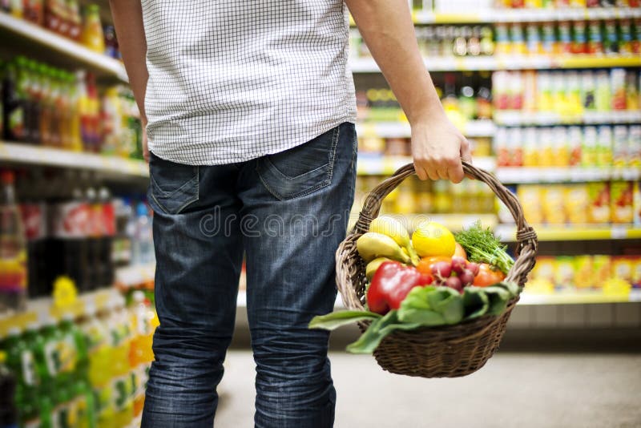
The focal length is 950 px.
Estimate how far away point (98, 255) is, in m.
2.847
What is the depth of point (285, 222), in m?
1.846
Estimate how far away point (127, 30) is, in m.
2.080
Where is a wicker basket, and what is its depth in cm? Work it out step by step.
Pixel: (433, 340)
Edges: (413, 165), (438, 377)
Size in pixels = sqrt((438 - 413)^2 + (377 - 165)^2) = 213 px
True size ≈ 41.8 cm
Distance = focal length * true size / size in pixels = 950 * 41.8 / 213 = 186.4 cm
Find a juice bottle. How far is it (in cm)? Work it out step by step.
Pixel: (32, 100)
Edges: (30, 60), (34, 143)
Size in pixels = sqrt((34 - 30)^2 + (143 - 60)^2) = 83 px
True size ≈ 22.6 cm
Distance = focal length * true size / size in pixels = 950 * 22.6 / 83 = 258.7 cm
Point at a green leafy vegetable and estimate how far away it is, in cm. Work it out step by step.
Pixel: (423, 312)
Edges: (309, 327), (519, 290)
Size in pixels = sqrt((519 - 309)^2 + (327 - 290)^2) = 213 px
True size ≈ 40.0 cm
Distance = focal length * true size / size in pixels = 950 * 40.0 / 213 = 178.4 cm
